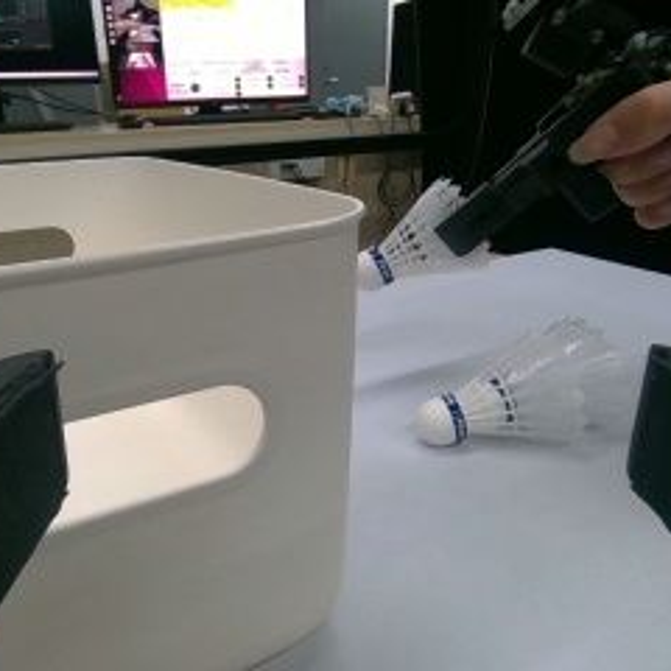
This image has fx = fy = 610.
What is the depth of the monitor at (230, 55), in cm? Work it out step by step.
Actual span ≈ 57.9 cm
Edge pixels: (110, 55), (306, 55)
Span in pixels = 306 - 110 = 196 px
Distance = focal length · actual span / span in pixels = 610 · 57.9 / 196 = 180.2 cm
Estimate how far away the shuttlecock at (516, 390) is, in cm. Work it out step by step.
Actual span ≈ 5.2 cm
Edge pixels: (495, 358), (550, 439)
Span in pixels = √((550 - 495)² + (439 - 358)²) = 98 px
Distance = focal length · actual span / span in pixels = 610 · 5.2 / 98 = 32.4 cm
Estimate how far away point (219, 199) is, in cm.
27.1
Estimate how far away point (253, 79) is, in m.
1.824
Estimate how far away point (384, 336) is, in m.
0.484
